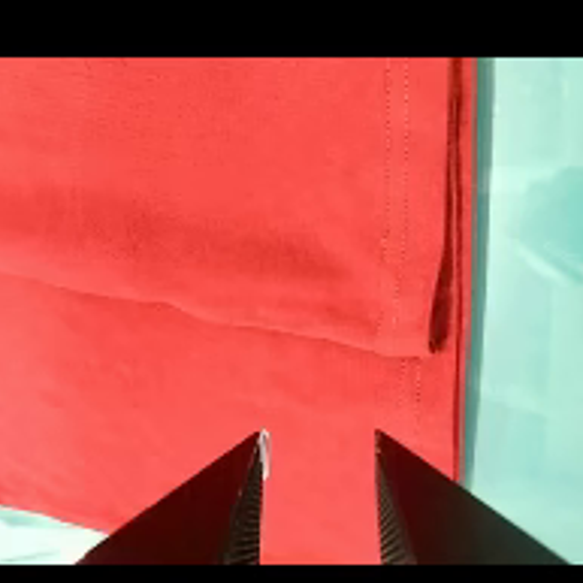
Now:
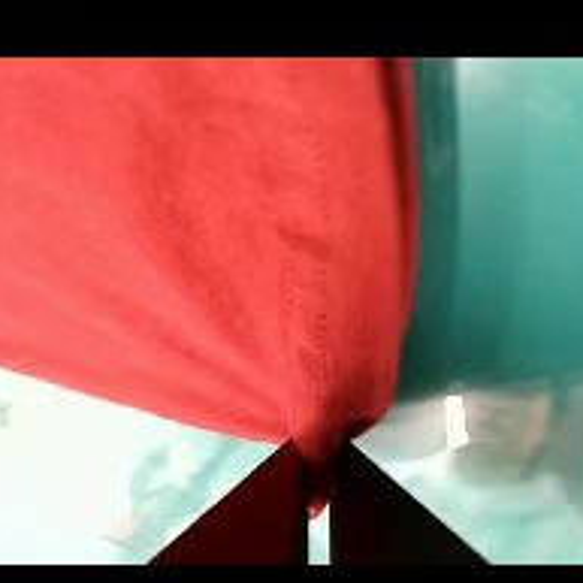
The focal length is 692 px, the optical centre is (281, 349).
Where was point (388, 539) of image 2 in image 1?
on the gripper
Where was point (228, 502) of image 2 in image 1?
on the gripper
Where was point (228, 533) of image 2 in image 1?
on the gripper
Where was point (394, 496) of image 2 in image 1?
on the gripper
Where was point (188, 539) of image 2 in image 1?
on the gripper
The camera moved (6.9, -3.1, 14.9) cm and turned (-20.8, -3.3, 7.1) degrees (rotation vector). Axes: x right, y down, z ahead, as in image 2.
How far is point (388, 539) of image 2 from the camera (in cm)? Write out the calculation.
Match in image 1: it moves with the camera, so can't triangulate
Depth ≈ 11.0 cm
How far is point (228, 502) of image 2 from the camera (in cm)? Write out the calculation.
Match in image 1: it moves with the camera, so can't triangulate
Depth ≈ 12.6 cm
